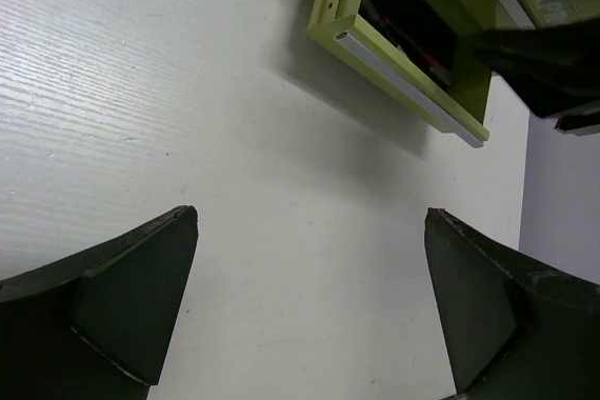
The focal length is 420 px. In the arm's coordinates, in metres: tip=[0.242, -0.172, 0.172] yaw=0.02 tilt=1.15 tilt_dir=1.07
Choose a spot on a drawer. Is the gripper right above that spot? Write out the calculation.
Drawer: pixel (417, 3)
Where the gripper would land: (127, 202)
Offset right in the image ≈ 0.281 m
Offset up in the image ≈ 0.205 m
Image right, in the arm's axes = (cos(yaw), sin(yaw)) = (cos(0.02), sin(0.02)) = (1.000, 0.020)
Image up, in the arm's axes = (-sin(yaw), cos(yaw)) = (-0.020, 1.000)
Move = offset right * image right + offset up * image up = 0.281 * (1.000, 0.020) + 0.205 * (-0.020, 1.000) = (0.277, 0.211) m
Target = tip + move = (0.242, -0.172) + (0.277, 0.211) = (0.519, 0.039) m
Length of the move = sqrt(0.277^2 + 0.211^2) = 0.348 m
Lined up (within 0.02 m)? 0.348 >= 0.02, so no
